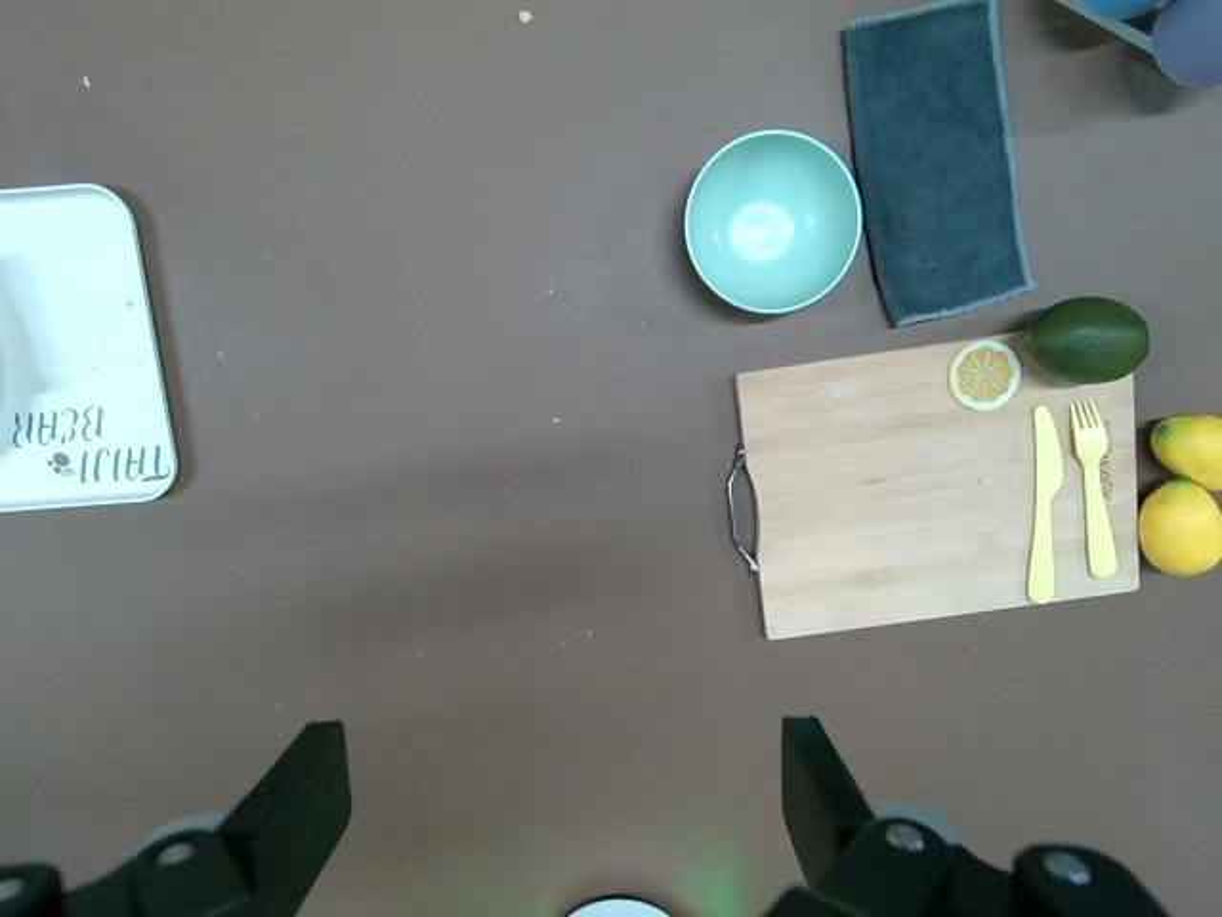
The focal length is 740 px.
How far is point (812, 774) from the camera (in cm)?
12.4
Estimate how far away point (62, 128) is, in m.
0.599
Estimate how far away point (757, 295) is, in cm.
59.4
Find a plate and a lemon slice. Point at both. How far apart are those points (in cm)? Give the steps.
Plate: pixel (86, 440), depth ≈ 64.0 cm
Lemon slice: pixel (986, 371), depth ≈ 61.1 cm
Difference in the image plane ≈ 77.3 cm
Depth difference = 64.0 − 61.1 = 2.9 cm
Straight-line distance = √(difference in the image plane² + depth difference²) = √(77.3² + 2.9²) = 77.4 cm
